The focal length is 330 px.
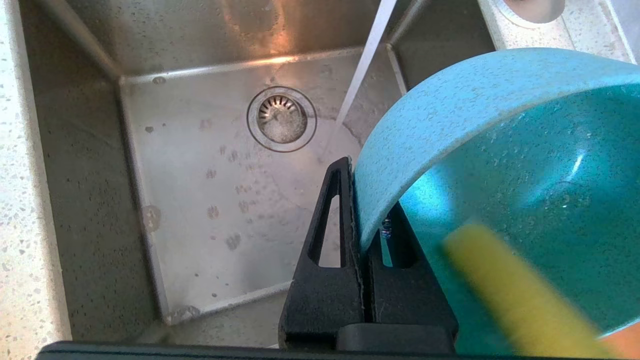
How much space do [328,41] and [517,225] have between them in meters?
0.464

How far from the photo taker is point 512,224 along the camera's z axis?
168mm

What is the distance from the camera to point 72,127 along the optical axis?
1.068ft

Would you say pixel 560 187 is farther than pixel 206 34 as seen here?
No

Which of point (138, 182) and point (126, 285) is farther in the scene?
point (138, 182)

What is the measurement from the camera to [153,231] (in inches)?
17.98

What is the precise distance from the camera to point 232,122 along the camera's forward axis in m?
0.513

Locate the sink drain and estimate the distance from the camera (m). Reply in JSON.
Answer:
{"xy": [281, 119], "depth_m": 0.533}

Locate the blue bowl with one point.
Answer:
[500, 150]

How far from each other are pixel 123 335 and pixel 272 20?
0.435 metres

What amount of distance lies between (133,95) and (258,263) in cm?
31.6

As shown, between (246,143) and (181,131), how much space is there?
9.9 centimetres

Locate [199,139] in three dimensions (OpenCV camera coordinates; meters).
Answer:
(-0.184, -0.068, 0.496)

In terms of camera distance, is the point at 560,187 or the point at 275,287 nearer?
the point at 560,187

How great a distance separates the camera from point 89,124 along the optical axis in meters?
0.362

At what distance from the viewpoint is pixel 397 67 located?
0.592 m

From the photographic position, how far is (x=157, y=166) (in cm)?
47.4

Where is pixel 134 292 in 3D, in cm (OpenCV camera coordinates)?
(-21.8, 12.8, 37.8)

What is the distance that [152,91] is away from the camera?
0.493 meters
